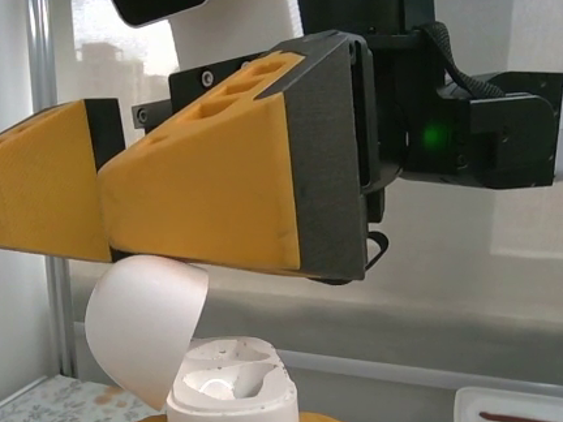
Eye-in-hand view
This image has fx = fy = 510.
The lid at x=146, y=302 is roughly eighteen millimetres across.
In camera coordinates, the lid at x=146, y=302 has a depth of eighty-two millimetres.
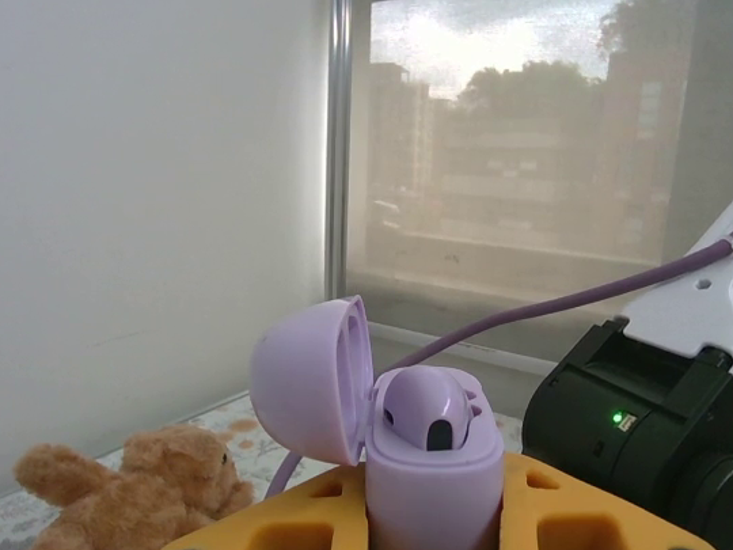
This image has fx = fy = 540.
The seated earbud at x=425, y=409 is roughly thirteen millimetres across.
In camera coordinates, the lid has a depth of seventy-seven millimetres.
